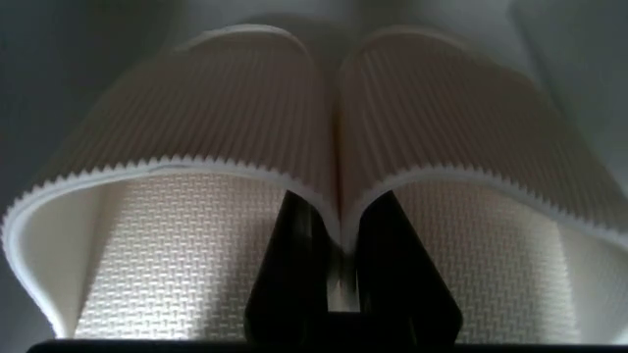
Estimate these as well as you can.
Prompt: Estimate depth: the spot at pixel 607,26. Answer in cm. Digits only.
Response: 19.7

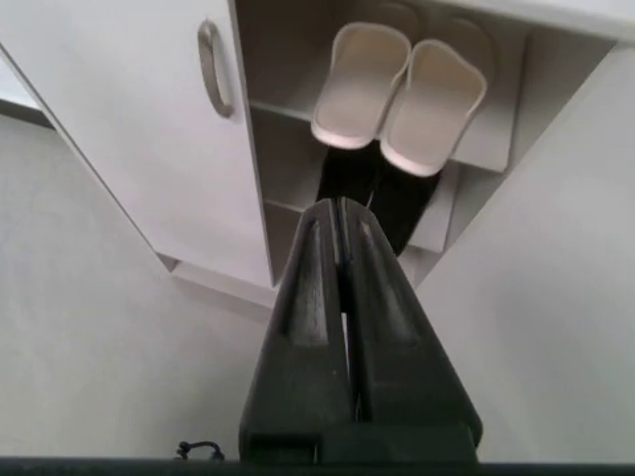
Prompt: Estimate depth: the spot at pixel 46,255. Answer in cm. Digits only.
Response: 104.8

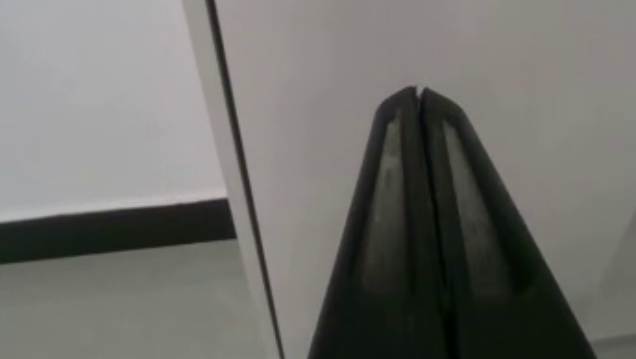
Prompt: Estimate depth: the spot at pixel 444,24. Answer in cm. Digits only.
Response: 23.7

